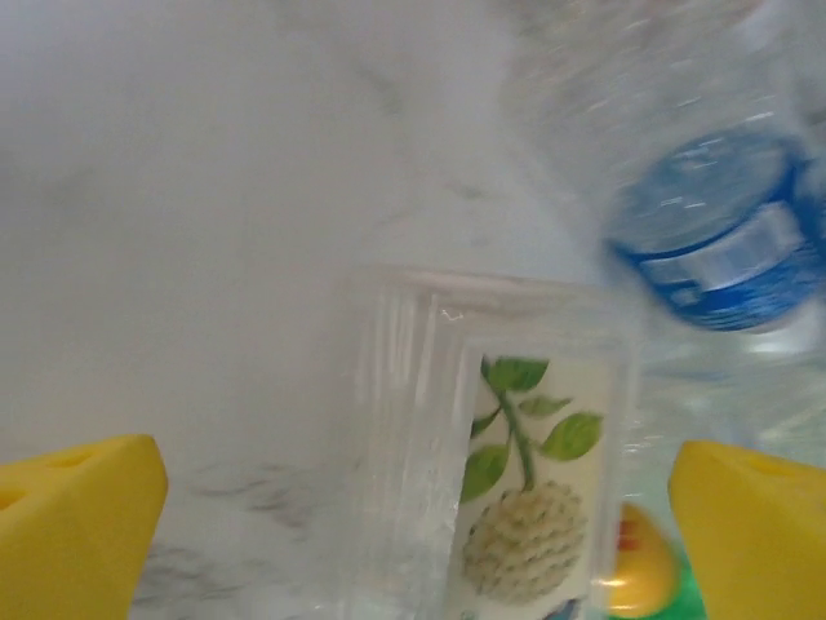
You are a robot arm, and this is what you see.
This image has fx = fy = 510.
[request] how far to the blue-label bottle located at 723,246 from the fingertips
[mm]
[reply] 124 mm.
